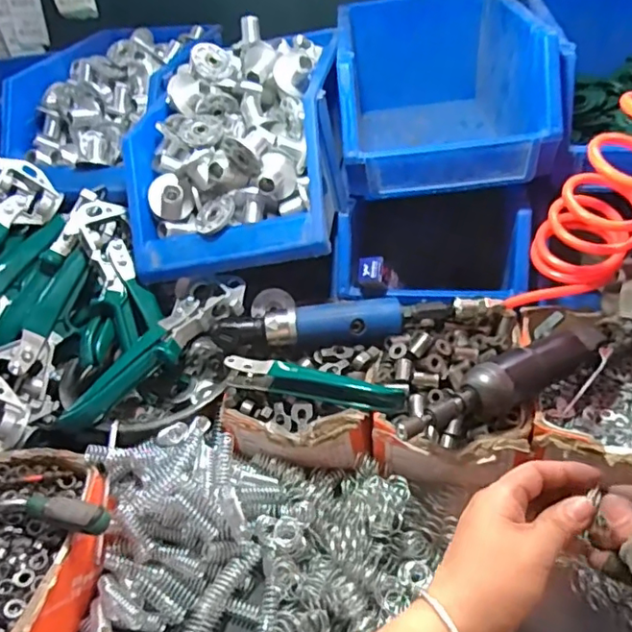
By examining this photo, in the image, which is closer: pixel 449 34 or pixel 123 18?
pixel 449 34

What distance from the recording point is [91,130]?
2.255ft

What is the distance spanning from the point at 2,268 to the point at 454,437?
0.49 metres

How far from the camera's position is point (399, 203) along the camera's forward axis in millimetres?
704

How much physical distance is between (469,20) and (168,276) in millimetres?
527

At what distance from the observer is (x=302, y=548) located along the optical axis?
41.5 centimetres

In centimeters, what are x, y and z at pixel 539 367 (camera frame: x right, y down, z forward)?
(17.9, 4.1, 44.1)

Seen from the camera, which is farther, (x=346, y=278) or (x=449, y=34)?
(x=449, y=34)

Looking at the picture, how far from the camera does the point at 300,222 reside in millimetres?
507

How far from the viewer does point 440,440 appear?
0.45 metres

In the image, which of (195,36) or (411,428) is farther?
(195,36)

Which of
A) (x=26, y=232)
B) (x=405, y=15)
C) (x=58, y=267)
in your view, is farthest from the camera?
(x=405, y=15)

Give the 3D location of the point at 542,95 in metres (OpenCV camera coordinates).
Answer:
(0.207, -0.201, 0.510)

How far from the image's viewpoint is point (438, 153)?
52.1cm

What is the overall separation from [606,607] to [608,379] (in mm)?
195

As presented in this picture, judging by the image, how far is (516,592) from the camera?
1.006 feet

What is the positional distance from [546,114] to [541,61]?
0.05 metres

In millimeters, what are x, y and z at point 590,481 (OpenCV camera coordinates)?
(178, 108, 357)

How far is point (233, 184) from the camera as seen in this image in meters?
0.54

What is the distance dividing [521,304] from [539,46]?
0.777 ft

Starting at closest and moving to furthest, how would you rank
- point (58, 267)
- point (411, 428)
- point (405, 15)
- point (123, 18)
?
point (411, 428) → point (58, 267) → point (405, 15) → point (123, 18)

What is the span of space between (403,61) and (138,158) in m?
0.42

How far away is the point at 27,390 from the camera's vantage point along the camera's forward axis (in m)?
0.52
